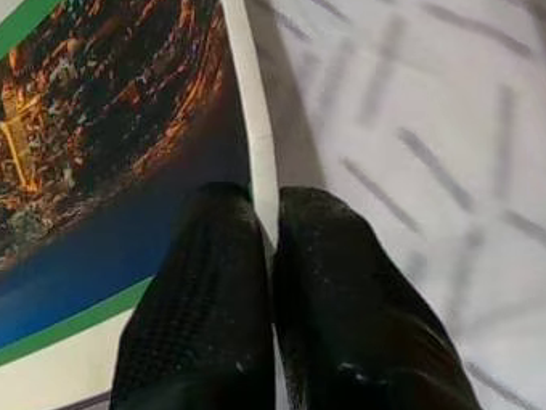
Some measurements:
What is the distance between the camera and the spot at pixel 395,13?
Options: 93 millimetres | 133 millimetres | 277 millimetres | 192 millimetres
192 millimetres
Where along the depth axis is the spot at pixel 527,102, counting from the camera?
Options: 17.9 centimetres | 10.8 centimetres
17.9 centimetres
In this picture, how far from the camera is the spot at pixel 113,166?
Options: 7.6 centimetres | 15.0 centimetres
15.0 centimetres
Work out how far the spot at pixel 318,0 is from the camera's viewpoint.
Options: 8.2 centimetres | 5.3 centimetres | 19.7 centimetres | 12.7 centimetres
19.7 centimetres
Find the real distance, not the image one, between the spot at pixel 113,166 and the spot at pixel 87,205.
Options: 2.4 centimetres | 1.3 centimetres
1.3 centimetres
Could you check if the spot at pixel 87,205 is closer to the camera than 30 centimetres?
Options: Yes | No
Yes
